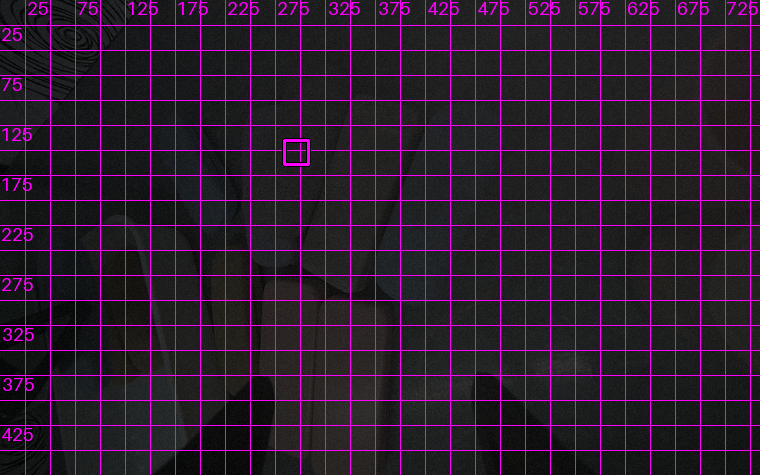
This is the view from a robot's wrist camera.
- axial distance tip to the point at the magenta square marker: 17.7 cm
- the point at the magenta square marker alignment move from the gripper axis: left by 7.0 cm / up by 4.5 cm
